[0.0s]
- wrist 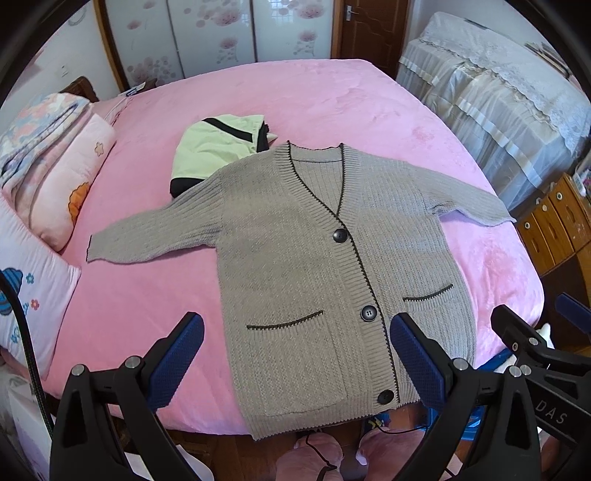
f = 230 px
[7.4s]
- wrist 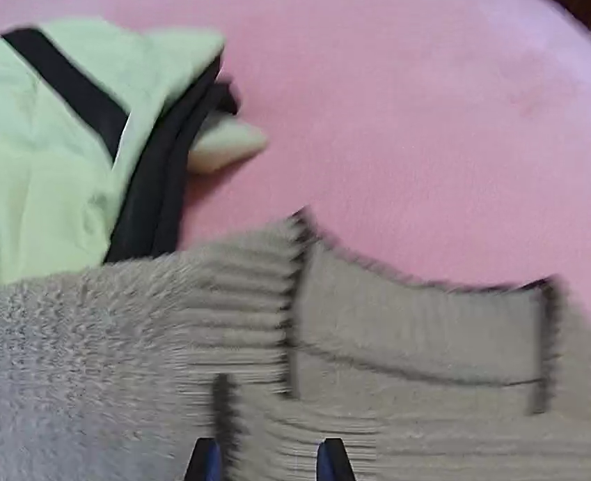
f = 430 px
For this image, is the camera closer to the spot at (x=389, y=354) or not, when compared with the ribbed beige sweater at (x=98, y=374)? no
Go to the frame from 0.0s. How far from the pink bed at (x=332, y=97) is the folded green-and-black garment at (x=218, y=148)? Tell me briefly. Roughly 21.6 inches.
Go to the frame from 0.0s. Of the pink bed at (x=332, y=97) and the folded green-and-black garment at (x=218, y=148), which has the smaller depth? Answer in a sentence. The folded green-and-black garment is the nearer one.
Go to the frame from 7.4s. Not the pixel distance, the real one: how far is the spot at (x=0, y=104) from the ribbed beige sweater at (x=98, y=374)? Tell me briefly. 8.0 inches
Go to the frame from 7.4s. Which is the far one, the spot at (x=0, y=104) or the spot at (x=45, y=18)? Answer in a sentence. It's the spot at (x=45, y=18).
